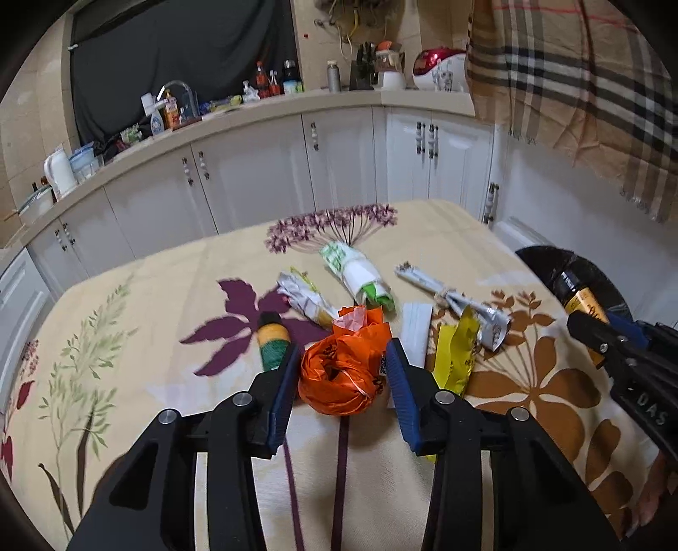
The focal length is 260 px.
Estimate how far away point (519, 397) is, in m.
0.131
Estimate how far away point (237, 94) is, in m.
1.101
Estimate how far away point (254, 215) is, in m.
1.029
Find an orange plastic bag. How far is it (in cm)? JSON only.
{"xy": [340, 368], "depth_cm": 10.6}
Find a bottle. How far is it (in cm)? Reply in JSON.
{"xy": [259, 81], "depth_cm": 109.3}
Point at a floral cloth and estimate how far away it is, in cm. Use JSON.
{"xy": [156, 333], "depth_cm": 20.4}
